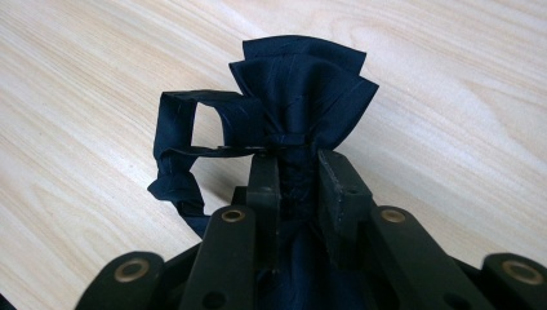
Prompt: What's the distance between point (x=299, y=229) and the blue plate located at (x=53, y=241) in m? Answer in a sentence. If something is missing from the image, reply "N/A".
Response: N/A

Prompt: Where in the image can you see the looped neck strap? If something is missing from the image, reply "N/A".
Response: (x=243, y=119)

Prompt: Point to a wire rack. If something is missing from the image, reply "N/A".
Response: N/A

